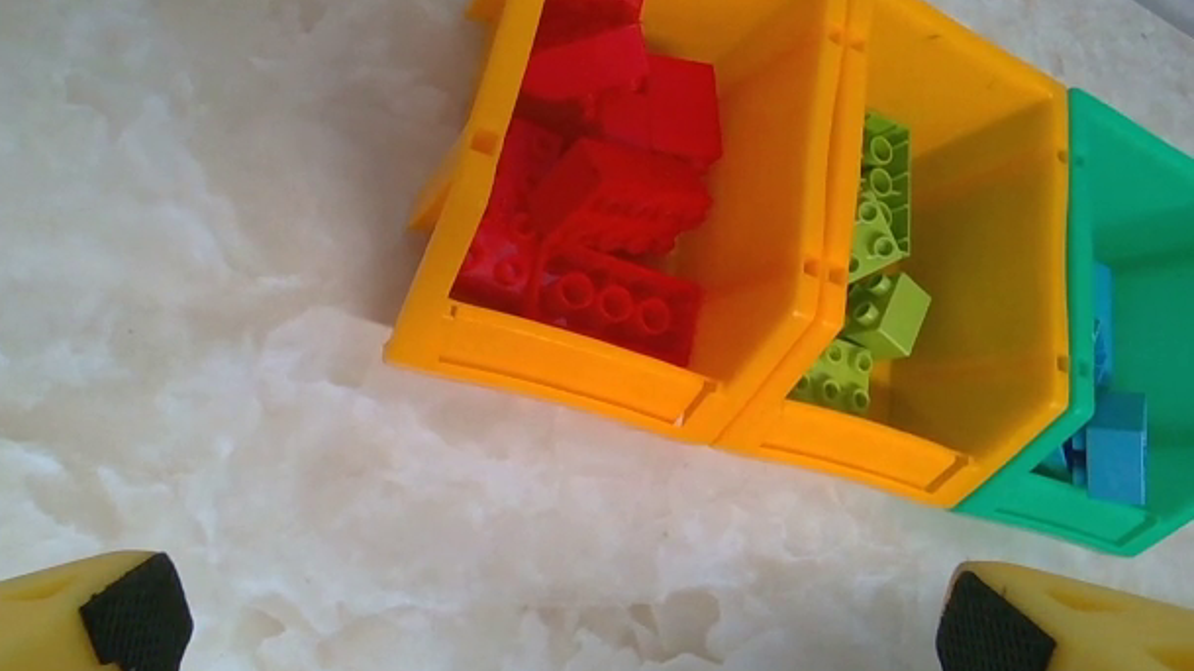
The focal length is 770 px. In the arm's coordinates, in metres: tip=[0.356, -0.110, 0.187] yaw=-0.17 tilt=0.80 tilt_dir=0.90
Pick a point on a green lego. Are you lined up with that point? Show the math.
Green lego: pixel (887, 309)
Spot straight below the gripper: (319, 530)
Offset right in the image ≈ 0.215 m
Offset up in the image ≈ 0.087 m
Image right, in the arm's axes = (cos(yaw), sin(yaw)) = (cos(-0.17), sin(-0.17)) = (0.986, -0.169)
Image up, in the arm's axes = (-sin(yaw), cos(yaw)) = (0.169, 0.986)
Move = offset right · image right + offset up · image up = 0.215 · (0.986, -0.169) + 0.087 · (0.169, 0.986) = (0.227, 0.049) m
Target = tip + move = (0.356, -0.110) + (0.227, 0.049) = (0.583, -0.061) m
Length of the move = √(0.227² + 0.049²) = 0.232 m
Lined up (within 0.02 m)? 0.232 ≥ 0.02, so no
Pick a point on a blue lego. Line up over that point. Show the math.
Blue lego: pixel (1118, 426)
Spot straight below the gripper: (319, 530)
Offset right in the image ≈ 0.309 m
Offset up in the image ≈ 0.039 m
Image right, in the arm's axes = (cos(yaw), sin(yaw)) = (cos(-0.17), sin(-0.17)) = (0.986, -0.169)
Image up, in the arm's axes = (-sin(yaw), cos(yaw)) = (0.169, 0.986)
Move = offset right · image right + offset up · image up = 0.309 · (0.986, -0.169) + 0.039 · (0.169, 0.986) = (0.311, -0.014) m
Target = tip + move = (0.356, -0.110) + (0.311, -0.014) = (0.667, -0.124) m
Length of the move = √(0.311² + (-0.014)²) = 0.311 m
Lined up before moving (within 0.02 m)? 0.311 ≥ 0.02, so no
